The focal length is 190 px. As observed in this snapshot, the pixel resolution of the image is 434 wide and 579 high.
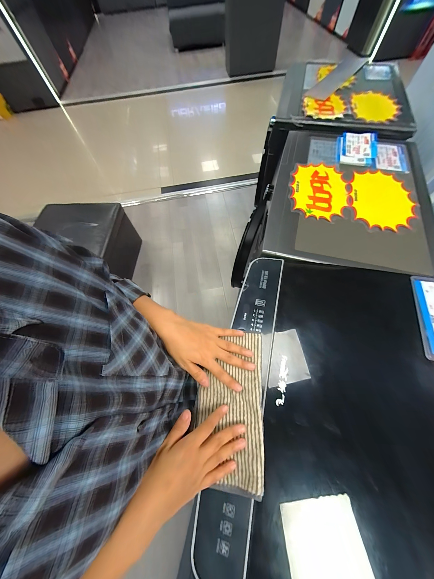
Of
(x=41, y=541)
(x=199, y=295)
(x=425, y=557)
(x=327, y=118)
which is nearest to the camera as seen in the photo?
(x=41, y=541)

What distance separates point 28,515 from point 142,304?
10.07 inches

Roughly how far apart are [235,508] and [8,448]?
29.8cm

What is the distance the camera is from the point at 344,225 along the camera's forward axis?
20.50 inches

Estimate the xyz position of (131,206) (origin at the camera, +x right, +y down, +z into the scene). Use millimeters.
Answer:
(-939, -912, 2056)

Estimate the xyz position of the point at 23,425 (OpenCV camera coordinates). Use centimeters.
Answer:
(-12.1, 8.5, 11.7)

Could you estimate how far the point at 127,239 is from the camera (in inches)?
56.98

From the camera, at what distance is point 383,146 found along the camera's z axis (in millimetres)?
681

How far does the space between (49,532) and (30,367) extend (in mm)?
124

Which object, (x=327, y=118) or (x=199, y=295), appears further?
(x=199, y=295)

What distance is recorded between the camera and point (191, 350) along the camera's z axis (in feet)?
1.066

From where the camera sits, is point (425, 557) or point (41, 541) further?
point (425, 557)

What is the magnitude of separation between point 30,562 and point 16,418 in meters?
0.100

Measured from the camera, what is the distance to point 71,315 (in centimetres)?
18.7

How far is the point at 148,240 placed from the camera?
1845 millimetres

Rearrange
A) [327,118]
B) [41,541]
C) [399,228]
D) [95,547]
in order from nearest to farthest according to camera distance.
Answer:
[41,541]
[95,547]
[399,228]
[327,118]

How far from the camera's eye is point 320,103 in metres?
0.838

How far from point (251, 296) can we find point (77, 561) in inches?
14.80

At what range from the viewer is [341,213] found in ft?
1.772

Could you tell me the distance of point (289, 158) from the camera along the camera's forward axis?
660 mm

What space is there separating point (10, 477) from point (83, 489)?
6.1cm

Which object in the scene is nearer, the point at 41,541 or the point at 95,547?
the point at 41,541

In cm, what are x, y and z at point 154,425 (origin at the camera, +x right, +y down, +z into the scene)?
(-8.0, 17.4, 23.9)
